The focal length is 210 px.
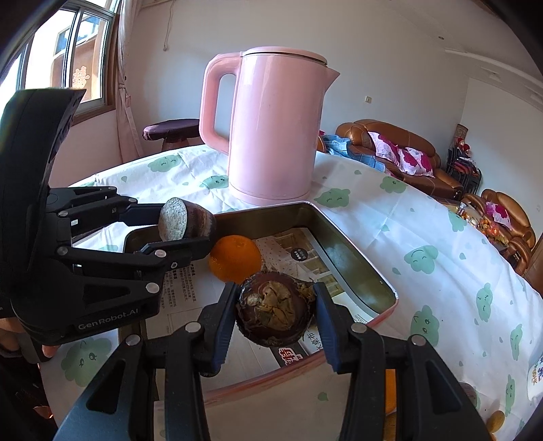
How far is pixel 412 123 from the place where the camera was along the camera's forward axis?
239.3 cm

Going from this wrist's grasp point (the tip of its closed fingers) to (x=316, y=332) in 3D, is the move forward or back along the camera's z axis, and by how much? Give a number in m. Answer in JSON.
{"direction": "forward", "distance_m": 0.027}

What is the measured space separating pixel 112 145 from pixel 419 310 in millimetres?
2351

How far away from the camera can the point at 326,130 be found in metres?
2.334

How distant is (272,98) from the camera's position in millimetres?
217

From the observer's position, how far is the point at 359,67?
6.000 ft

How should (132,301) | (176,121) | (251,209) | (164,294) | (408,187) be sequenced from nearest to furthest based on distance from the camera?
(132,301) < (164,294) < (251,209) < (408,187) < (176,121)

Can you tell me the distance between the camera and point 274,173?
0.276 meters

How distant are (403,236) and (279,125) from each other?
237 millimetres

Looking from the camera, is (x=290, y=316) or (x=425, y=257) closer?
(x=290, y=316)

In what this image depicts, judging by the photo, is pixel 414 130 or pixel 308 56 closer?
pixel 308 56

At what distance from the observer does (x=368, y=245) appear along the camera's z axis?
0.848ft

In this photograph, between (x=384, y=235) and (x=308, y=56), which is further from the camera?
(x=384, y=235)

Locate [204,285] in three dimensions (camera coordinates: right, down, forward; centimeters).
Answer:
(-6.4, 4.8, 18.1)

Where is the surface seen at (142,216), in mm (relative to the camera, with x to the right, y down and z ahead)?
(-103, -13, 139)

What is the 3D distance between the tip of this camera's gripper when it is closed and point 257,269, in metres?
0.053

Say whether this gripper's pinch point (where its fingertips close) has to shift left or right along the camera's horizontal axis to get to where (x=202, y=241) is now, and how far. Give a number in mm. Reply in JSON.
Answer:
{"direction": "left", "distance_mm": 51}

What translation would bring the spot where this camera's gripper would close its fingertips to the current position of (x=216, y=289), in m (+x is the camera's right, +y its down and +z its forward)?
(-0.054, 0.014, 0.050)

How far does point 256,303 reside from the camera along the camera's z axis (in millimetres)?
96

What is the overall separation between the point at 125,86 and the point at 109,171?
216.7 cm

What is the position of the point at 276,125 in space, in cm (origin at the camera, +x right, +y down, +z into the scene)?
(0.3, -13.7, 23.8)

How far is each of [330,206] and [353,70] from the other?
8.735 ft

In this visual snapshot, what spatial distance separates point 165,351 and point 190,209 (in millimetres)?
100

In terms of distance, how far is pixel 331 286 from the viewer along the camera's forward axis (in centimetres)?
19.8

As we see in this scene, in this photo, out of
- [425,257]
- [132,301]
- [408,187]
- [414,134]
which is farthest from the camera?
[414,134]

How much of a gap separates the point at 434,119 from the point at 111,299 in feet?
13.684

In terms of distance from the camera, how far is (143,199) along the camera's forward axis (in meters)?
0.281
